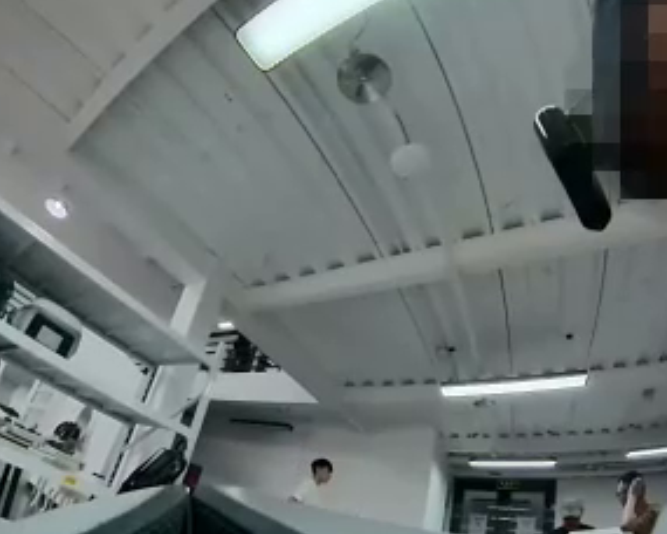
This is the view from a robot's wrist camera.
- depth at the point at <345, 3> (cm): 117
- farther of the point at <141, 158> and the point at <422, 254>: point at <422, 254>
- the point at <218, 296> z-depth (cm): 281
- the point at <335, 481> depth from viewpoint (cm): 485
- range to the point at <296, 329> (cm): 367
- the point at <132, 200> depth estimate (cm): 222
